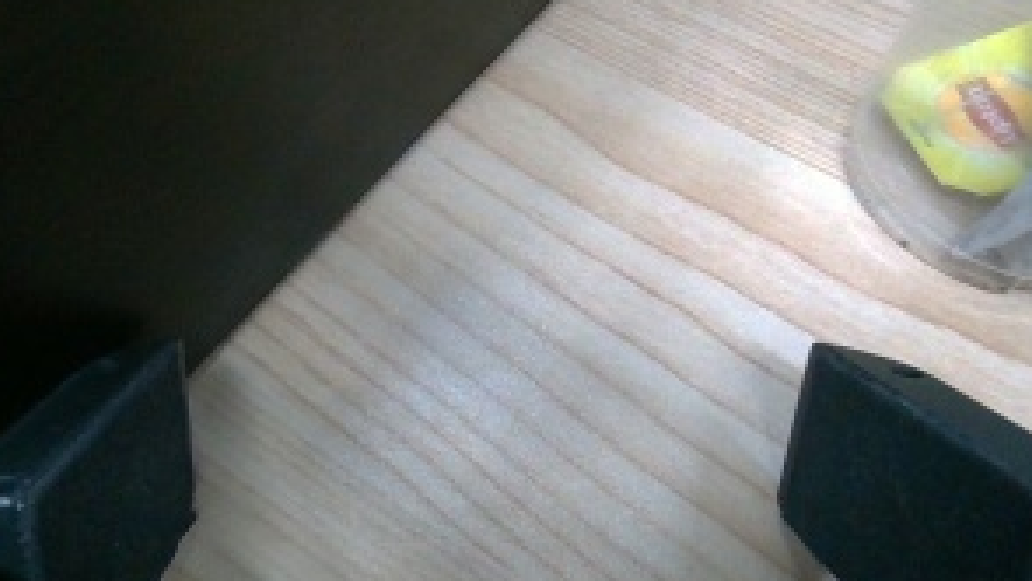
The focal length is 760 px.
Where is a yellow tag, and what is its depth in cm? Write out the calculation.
Pixel: (960, 99)
Endpoints: (960, 45), (1008, 188)
Span in pixels = sqrt((1008 - 960)^2 + (188 - 45)^2) = 151 px
Physical span: about 2.1 cm
Depth = focal length * physical span / span in pixels = 760 * 2.1 / 151 = 10.6 cm
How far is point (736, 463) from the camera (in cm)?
10.3
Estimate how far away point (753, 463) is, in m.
0.103
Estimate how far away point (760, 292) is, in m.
0.115
